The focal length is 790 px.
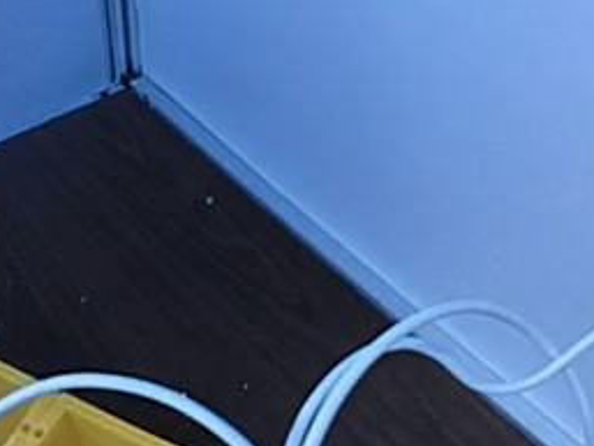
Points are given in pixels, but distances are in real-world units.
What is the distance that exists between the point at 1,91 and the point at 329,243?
1.302ft

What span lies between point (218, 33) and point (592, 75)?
391mm

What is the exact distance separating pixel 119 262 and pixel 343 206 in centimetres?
20.0

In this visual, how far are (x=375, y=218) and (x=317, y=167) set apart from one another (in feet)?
0.243

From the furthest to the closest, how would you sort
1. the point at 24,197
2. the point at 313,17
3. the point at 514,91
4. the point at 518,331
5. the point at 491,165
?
the point at 24,197, the point at 313,17, the point at 518,331, the point at 491,165, the point at 514,91

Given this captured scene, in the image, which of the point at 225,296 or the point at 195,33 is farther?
the point at 195,33

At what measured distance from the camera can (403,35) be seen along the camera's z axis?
1.747 feet

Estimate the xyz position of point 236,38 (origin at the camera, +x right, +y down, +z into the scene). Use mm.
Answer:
(-55, -168, 699)

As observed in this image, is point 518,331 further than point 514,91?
Yes

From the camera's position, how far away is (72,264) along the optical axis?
66.2 centimetres

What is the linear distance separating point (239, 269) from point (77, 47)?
35.0 centimetres

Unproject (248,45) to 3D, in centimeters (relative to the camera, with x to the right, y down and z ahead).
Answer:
(-4.3, -15.9, 68.7)

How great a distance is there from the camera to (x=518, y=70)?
0.468m

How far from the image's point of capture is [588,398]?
0.539 meters

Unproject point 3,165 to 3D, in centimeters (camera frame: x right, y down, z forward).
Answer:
(-29.3, -5.4, 74.6)

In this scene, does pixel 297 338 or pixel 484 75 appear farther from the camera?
pixel 297 338

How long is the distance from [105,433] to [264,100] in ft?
1.157

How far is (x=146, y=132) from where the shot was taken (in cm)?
79.4

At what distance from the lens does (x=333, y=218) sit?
0.701m

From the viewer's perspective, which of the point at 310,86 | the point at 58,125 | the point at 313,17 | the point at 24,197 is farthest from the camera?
the point at 58,125

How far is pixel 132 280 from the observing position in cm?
65.7

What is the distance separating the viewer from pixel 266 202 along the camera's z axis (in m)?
0.735

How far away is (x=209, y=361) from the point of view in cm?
60.4
